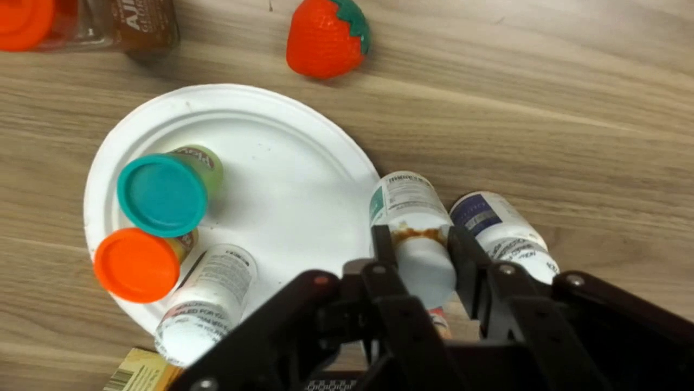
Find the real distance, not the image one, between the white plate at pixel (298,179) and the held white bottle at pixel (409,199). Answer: Approx. 0.11m.
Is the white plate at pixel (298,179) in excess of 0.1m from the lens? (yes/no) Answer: Yes.
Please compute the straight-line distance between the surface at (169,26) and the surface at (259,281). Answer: Approx. 0.19m.
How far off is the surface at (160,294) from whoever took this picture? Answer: Approx. 0.25m.
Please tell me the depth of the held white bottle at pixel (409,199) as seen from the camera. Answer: Approx. 0.19m.
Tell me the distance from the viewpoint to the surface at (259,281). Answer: Approx. 0.31m.
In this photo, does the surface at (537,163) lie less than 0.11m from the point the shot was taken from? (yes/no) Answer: No.
